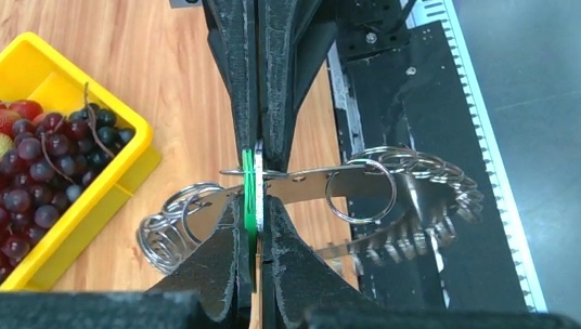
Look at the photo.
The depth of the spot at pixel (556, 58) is 42 centimeters.
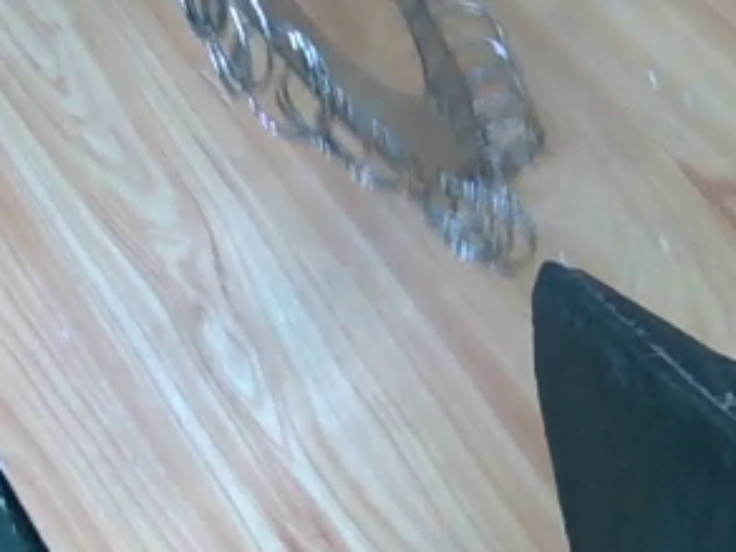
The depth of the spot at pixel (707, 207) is 28 centimeters.
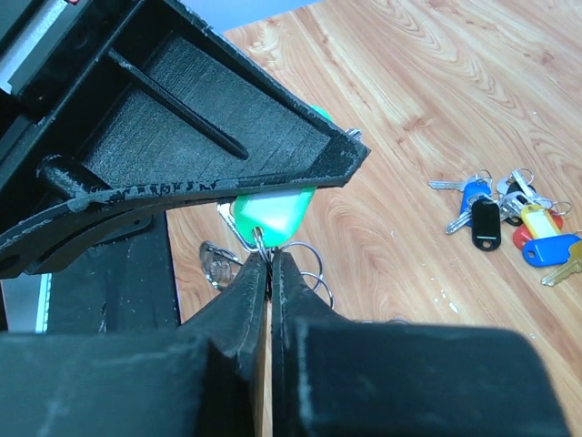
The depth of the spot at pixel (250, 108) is 12 centimeters.
